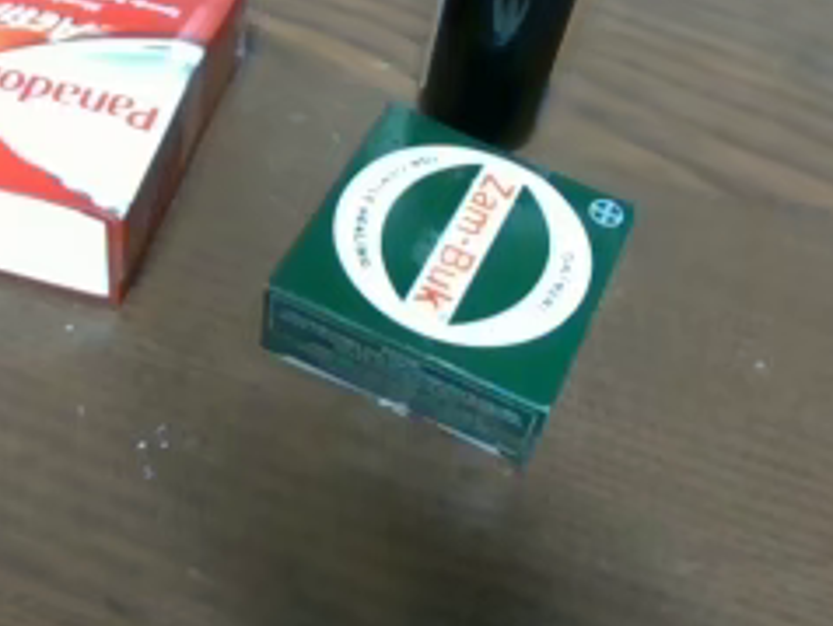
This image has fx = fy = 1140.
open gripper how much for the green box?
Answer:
I'd say 62 mm.
